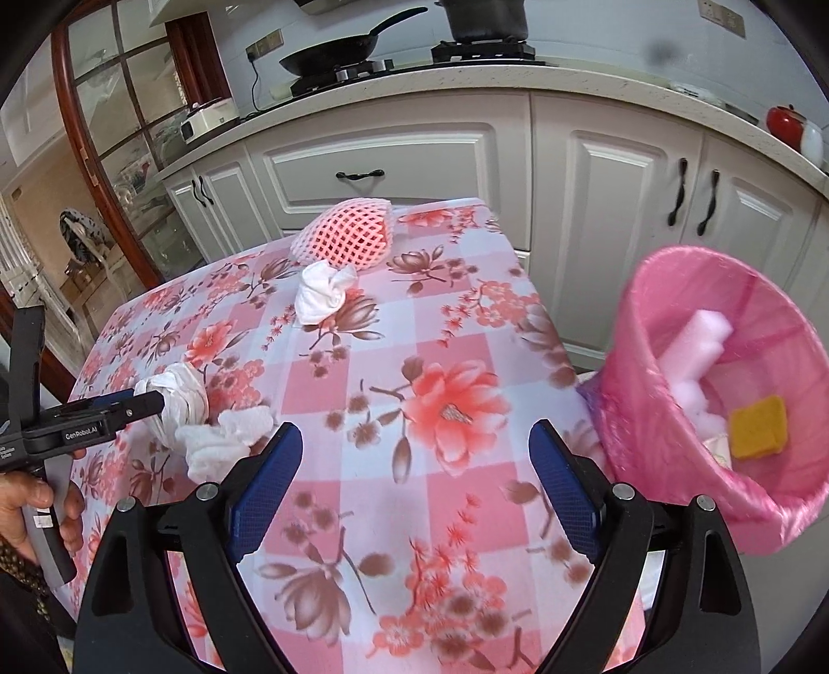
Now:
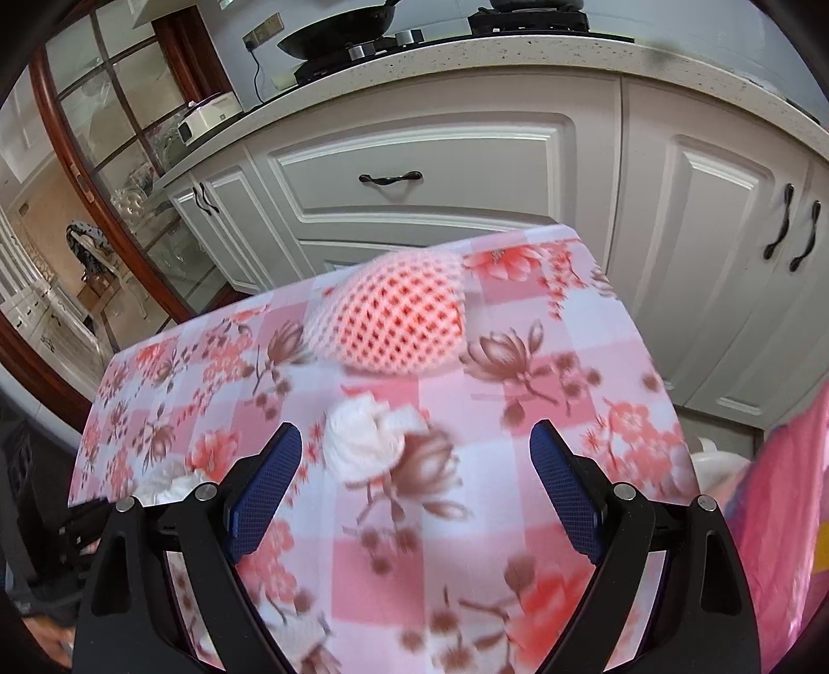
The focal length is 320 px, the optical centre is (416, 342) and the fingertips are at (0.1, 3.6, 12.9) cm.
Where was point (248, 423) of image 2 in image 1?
[242, 313]
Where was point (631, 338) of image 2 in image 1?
[505, 251]
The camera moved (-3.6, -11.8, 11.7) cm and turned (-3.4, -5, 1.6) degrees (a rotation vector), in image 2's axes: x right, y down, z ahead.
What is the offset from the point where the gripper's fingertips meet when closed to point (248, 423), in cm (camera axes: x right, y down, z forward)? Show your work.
Match in image 1: (242, 313)
Lens distortion: too large to triangulate
Depth by eye ≈ 23.8 cm
Right of the camera ≈ -14.3 cm
Down from the camera ≈ 6.8 cm
Offset = (right, down, depth) − fingertips = (-14.3, 6.8, 23.8) − (0.1, 3.6, 12.9) = (-14.4, 3.2, 10.9) cm
Between the fingers? no
